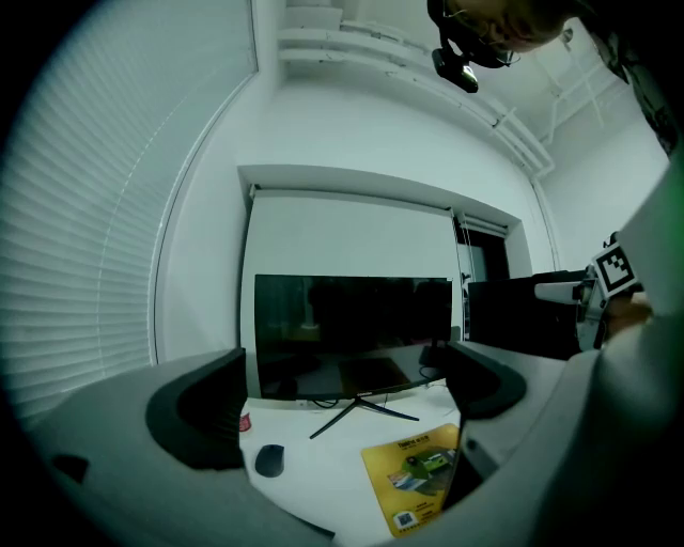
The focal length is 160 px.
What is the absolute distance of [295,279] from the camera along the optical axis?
41.0cm

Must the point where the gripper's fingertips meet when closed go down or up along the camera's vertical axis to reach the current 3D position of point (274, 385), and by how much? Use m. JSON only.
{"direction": "down", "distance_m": 0.264}

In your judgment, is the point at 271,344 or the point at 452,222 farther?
the point at 452,222

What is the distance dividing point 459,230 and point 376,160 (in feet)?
2.687

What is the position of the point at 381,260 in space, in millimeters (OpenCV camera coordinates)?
(185, -63, 821)

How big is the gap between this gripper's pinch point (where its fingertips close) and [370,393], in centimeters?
44.5

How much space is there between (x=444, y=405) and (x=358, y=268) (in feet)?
2.218

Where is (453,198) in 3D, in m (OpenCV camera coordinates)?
(0.695, -0.476, 0.868)

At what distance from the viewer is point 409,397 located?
501 millimetres

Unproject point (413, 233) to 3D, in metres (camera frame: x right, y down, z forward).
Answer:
(0.394, -0.226, 0.883)

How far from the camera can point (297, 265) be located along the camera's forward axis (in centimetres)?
74.4

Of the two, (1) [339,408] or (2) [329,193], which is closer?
(1) [339,408]

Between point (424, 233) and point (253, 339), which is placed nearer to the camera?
point (253, 339)

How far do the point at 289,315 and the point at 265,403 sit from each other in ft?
1.289

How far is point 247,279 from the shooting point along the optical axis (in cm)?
69.1

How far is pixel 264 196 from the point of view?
0.765 m

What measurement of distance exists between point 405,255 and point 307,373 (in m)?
0.730

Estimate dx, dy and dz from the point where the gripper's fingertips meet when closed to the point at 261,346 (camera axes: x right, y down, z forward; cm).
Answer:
(-23.2, 14.6, 27.1)

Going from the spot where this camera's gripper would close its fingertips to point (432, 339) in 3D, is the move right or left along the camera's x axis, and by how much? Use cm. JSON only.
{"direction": "right", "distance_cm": 27.1}

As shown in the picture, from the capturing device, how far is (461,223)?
1033mm

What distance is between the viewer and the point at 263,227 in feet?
2.428

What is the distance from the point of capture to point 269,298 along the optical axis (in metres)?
0.395

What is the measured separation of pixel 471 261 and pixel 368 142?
119.2cm

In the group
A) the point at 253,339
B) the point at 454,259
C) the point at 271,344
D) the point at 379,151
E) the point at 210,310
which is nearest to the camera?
the point at 271,344

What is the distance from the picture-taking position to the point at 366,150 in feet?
2.484

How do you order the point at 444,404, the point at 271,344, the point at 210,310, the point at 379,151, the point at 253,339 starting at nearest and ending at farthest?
the point at 271,344 < the point at 444,404 < the point at 210,310 < the point at 253,339 < the point at 379,151

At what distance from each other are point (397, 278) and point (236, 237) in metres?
0.771
